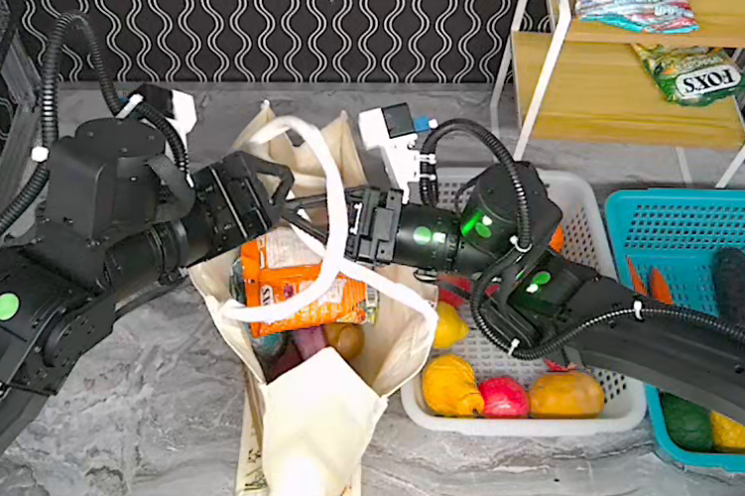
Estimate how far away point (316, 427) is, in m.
0.758
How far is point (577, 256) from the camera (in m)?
0.961
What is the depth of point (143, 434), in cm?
87.0
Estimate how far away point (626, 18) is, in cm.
80.7
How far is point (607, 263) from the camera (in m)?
0.902
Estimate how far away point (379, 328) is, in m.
0.861
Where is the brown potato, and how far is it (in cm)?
(348, 337), 85.7 cm
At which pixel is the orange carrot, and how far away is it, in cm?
(658, 288), 98.0 cm
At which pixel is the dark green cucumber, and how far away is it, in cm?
(732, 264), 97.6 cm
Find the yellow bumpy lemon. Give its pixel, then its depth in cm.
(450, 388), 84.5 cm
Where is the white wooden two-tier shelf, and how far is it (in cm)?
(660, 89), 99.2 cm
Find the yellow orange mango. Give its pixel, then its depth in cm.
(553, 394), 84.3 cm
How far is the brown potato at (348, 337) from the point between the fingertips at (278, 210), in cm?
26.1
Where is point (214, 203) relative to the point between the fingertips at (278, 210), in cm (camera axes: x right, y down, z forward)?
-3.9, -1.1, -10.0
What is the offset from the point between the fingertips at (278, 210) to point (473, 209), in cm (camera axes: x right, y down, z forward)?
16.0, -0.6, -7.9
